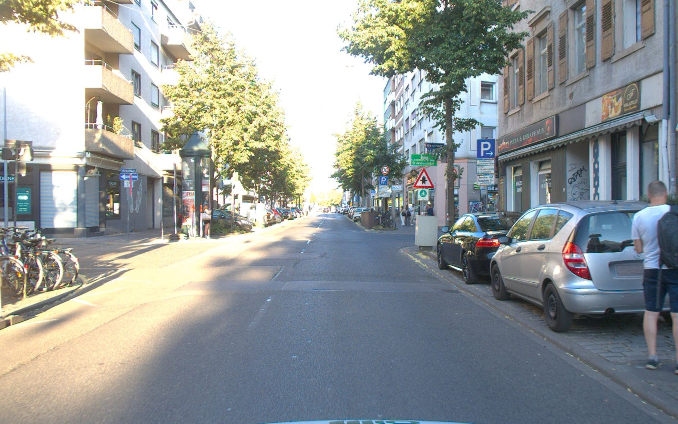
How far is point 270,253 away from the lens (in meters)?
19.8

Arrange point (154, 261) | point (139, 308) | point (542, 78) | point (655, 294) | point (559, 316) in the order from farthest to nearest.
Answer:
point (542, 78), point (154, 261), point (139, 308), point (559, 316), point (655, 294)

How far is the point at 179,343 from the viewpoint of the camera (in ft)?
21.6

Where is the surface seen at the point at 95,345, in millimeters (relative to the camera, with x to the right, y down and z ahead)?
(-2883, 1504, 6600)

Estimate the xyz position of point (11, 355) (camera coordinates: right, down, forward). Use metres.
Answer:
(-3.63, 1.53, 6.21)

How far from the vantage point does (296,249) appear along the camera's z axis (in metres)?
21.0

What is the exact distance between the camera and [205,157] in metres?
30.2

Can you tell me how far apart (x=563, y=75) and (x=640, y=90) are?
468cm

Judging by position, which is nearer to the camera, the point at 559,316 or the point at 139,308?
the point at 559,316

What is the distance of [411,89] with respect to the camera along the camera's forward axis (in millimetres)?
51119

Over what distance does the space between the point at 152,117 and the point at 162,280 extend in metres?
28.3

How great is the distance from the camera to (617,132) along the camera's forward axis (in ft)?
49.3

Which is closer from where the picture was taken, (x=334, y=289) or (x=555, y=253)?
(x=555, y=253)

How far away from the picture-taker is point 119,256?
18676mm

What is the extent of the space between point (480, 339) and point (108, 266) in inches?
472

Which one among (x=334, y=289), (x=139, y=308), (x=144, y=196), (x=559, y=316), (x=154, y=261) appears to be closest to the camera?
(x=559, y=316)

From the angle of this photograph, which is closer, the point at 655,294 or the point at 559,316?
the point at 655,294

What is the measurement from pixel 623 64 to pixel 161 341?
12.8 m

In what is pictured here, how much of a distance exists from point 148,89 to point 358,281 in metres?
30.1

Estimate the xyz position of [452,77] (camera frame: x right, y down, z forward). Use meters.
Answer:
(2.87, -3.33, 15.20)

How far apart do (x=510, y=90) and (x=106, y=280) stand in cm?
1687

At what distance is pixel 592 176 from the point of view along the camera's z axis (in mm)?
15820

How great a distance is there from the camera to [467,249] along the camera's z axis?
482 inches
